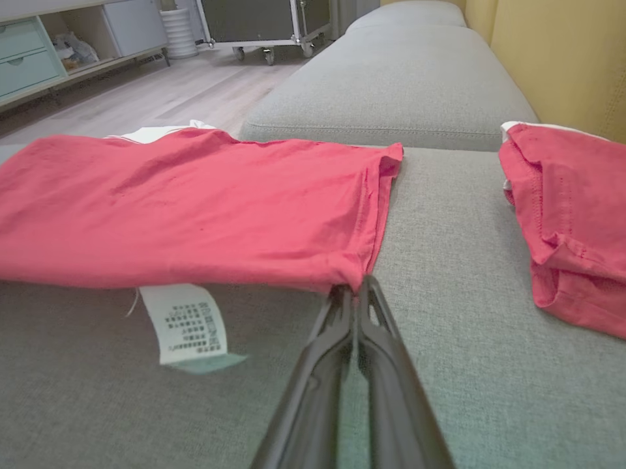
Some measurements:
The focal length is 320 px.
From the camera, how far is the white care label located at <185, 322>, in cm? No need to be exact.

The white care label located at <185, 322> sits about 17 centimeters away.

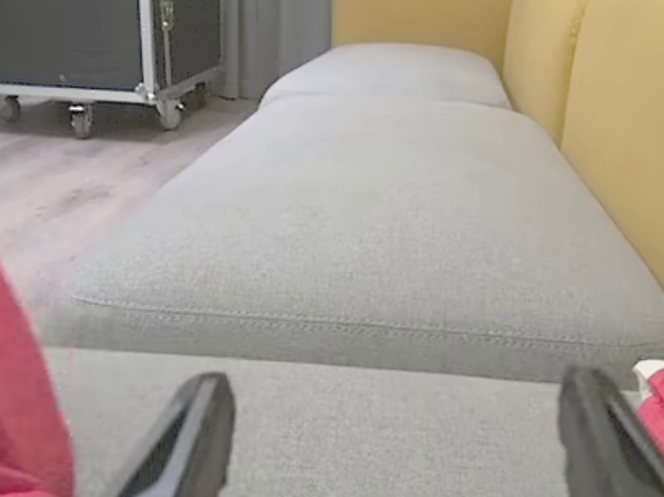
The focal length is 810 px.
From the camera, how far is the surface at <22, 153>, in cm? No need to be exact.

The surface at <22, 153> sits about 253 centimeters away.

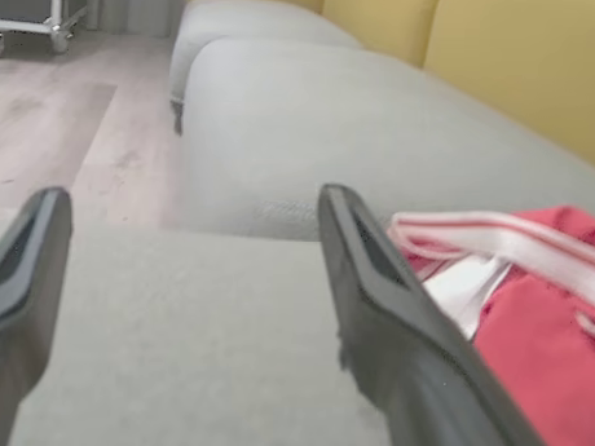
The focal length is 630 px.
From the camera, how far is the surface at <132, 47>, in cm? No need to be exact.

The surface at <132, 47> sits about 307 centimeters away.

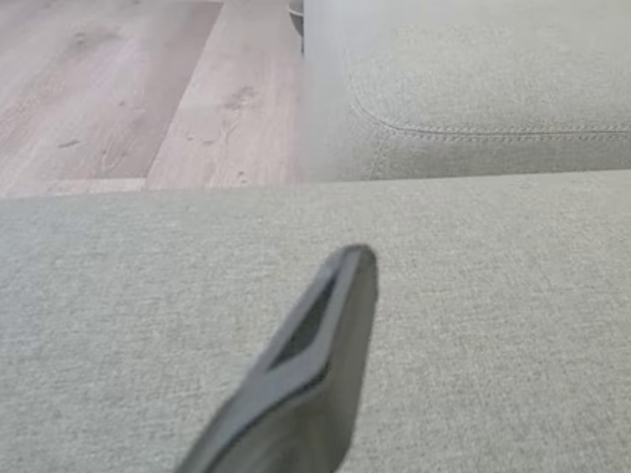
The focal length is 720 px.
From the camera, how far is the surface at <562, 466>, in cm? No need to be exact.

The surface at <562, 466> sits about 19 centimeters away.

